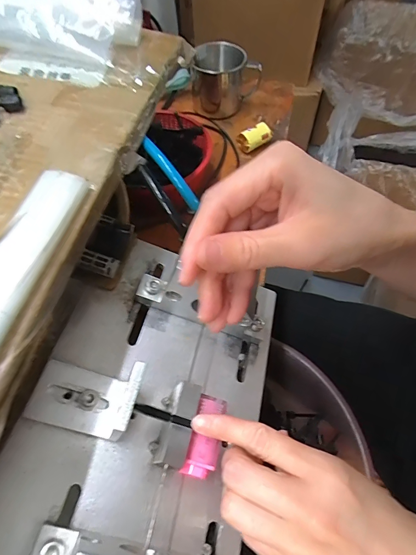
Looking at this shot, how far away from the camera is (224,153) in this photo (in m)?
0.445

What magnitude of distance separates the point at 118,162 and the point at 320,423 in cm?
40.8

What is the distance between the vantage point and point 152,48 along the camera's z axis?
0.972 ft

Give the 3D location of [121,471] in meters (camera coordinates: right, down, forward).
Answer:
(-0.055, 0.122, 0.217)

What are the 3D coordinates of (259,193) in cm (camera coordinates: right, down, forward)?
(2.4, -3.9, 16.0)

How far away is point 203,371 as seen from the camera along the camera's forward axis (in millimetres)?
266

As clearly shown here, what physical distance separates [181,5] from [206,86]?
1348 millimetres

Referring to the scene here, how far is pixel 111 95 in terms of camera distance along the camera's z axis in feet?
0.845

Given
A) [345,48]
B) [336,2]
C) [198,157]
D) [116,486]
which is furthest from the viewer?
[336,2]

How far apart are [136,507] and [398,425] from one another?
318 millimetres

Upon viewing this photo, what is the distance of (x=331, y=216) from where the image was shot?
162mm

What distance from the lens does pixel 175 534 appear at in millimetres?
210

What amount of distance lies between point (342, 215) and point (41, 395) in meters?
0.206

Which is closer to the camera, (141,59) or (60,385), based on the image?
(60,385)

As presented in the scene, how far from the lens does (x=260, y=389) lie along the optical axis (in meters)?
0.268

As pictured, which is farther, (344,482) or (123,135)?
(123,135)

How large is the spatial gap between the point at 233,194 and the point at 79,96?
6.90 inches

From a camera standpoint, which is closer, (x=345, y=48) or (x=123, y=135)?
(x=123, y=135)

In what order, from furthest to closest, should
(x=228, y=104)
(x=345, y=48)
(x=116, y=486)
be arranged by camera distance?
(x=345, y=48)
(x=228, y=104)
(x=116, y=486)

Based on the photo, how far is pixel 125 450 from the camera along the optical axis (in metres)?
0.223

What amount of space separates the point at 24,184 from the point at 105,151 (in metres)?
0.053

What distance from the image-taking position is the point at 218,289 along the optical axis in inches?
6.95

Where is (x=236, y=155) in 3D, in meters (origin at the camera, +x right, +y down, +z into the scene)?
(0.037, -0.157, 0.445)
